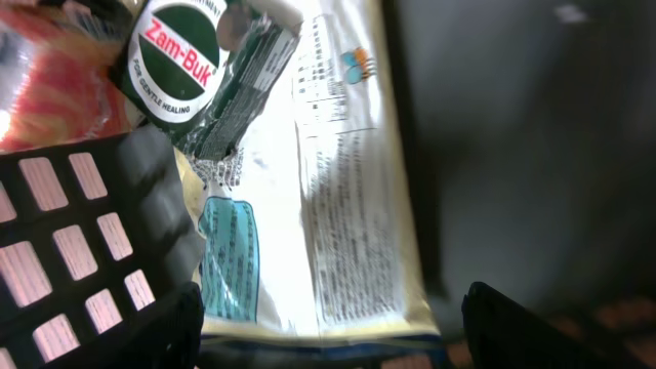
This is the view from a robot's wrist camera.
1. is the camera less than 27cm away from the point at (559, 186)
yep
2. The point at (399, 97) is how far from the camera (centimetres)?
17.6cm
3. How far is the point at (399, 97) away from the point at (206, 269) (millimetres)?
128mm
